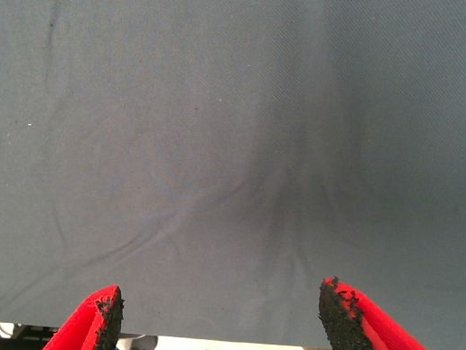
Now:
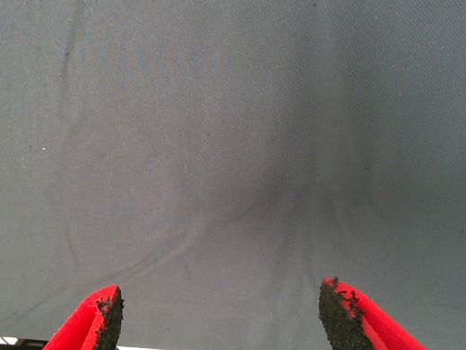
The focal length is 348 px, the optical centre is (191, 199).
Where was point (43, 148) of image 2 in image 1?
[29, 124]
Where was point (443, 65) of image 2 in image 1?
[434, 35]
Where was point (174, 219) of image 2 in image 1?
[163, 197]
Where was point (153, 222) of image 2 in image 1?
[142, 200]
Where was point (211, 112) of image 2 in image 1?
[199, 86]
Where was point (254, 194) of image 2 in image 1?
[243, 172]
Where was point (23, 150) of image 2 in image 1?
[8, 126]
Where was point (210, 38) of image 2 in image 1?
[197, 8]
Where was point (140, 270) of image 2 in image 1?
[129, 252]
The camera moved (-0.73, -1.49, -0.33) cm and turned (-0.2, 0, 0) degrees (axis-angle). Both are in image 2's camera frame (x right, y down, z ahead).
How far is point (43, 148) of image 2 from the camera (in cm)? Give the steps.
Same point in image 1: (29, 124)
Lens distortion: small
Without the rotation = (29, 124) rotated by (0.2, 0, 0) degrees = (29, 123)
Parallax in y = 123 - 148 = -25 px
Pixels from centre = 123 - 199 = -76 px
Depth = (focal length * move down - pixels from centre * move ahead) / parallax = (348 * (-1.49) - (-76) * (-0.33)) / (-25) = (-518.52 - 25.08) / (-25) = -543.6 / (-25) = 21.7 cm
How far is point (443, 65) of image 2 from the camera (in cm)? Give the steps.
Same point in image 1: (434, 35)
Lens distortion: small
Without the rotation = (434, 35) rotated by (0.2, 0, 0) degrees = (434, 34)
Parallax in y = 34 - 65 = -31 px
Pixels from centre = 34 - 199 = -165 px
Depth = (focal length * move down - pixels from centre * move ahead) / parallax = (348 * (-1.49) - (-165) * (-0.33)) / (-31) = (-518.52 - 54.45) / (-31) = -572.97 / (-31) = 18.5 cm
